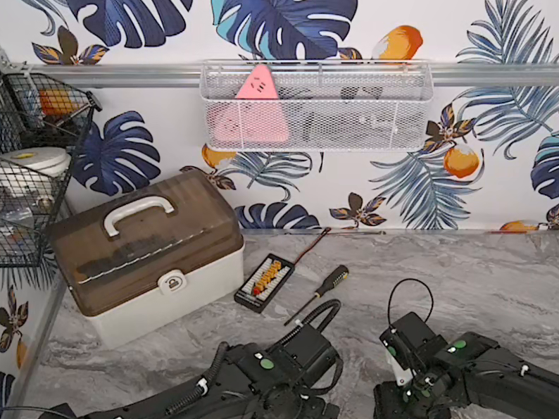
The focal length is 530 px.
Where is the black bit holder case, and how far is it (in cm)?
(264, 283), 111.3 cm
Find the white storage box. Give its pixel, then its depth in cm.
(151, 257), 90.4 cm
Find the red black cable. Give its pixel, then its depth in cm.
(324, 232), 123.6 cm
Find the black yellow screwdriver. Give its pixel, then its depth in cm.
(341, 272), 112.5 cm
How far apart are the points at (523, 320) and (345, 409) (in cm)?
42.9
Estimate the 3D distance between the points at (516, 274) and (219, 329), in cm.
65.7
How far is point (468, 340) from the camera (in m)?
0.658
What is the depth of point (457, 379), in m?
0.625
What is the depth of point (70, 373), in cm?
100.7
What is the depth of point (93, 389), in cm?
98.7
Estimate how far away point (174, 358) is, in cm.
102.6
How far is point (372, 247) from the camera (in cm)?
120.6
